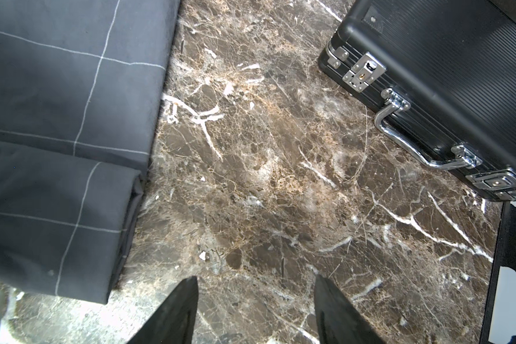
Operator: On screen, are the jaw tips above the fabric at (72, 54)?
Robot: No.
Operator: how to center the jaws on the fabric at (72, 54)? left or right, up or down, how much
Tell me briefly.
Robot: About 18.1 cm left and 9.9 cm up.
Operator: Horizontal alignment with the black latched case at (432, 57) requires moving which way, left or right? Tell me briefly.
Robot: It's right for the black latched case.
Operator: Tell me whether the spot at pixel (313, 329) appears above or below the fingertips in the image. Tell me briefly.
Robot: The spot at pixel (313, 329) appears below the fingertips in the image.
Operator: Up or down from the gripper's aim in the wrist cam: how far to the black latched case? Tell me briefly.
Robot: Nudge it 9.8 cm up.
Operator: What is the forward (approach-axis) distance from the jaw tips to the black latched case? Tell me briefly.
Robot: 18.2 cm ahead.
